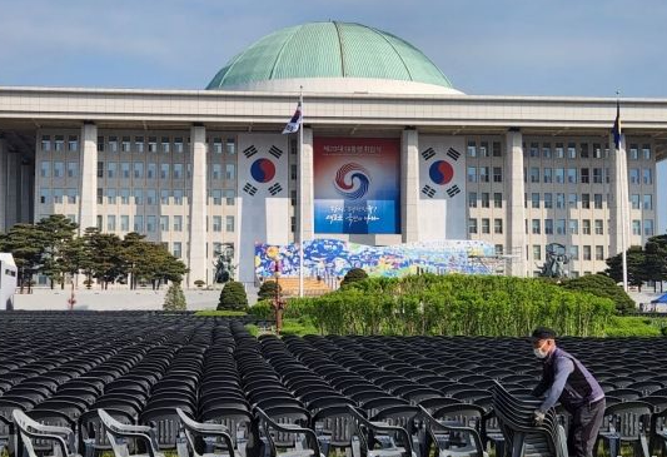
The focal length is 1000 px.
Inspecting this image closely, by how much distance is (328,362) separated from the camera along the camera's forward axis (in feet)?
66.1

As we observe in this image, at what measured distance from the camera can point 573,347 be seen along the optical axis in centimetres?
2621

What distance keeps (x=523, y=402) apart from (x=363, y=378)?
15.2 ft

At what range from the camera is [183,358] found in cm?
2045

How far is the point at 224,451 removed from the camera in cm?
1255

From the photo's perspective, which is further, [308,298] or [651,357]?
[308,298]

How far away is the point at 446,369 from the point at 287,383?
370 cm

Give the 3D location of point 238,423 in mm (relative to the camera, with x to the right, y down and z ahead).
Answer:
(-1178, 2420, 12524)

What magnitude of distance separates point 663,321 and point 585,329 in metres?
10.0

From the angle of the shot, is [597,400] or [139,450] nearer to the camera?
[597,400]

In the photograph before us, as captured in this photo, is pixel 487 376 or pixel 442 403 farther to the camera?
pixel 487 376

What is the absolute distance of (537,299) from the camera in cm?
4258

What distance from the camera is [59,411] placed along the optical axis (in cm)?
1247

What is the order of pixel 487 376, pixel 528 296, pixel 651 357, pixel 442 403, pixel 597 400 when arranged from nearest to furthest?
pixel 597 400
pixel 442 403
pixel 487 376
pixel 651 357
pixel 528 296

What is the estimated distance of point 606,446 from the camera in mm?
14176

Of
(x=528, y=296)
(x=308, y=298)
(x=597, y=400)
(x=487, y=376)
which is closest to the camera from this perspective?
(x=597, y=400)

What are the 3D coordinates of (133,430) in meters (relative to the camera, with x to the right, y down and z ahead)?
(-2.29, 2.30, 11.55)

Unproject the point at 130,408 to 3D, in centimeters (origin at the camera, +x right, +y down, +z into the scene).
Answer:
(-255, 227, 1273)

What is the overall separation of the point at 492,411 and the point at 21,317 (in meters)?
45.4

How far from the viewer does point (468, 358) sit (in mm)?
22095

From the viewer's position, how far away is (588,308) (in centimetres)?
4234

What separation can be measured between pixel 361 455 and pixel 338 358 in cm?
1029

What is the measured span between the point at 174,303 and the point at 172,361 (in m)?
58.9
